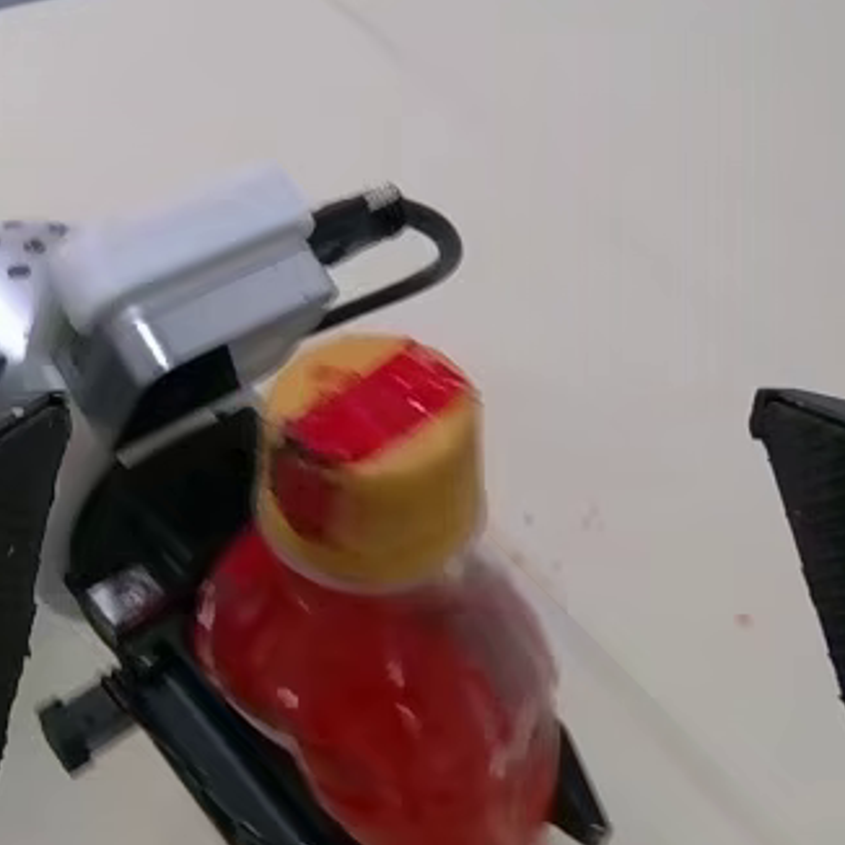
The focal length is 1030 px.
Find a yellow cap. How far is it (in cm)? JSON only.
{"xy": [374, 493], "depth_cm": 12.2}
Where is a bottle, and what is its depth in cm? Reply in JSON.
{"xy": [361, 633], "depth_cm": 13.9}
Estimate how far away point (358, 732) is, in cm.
13.9
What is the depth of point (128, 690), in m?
0.169
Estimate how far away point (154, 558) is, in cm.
17.4
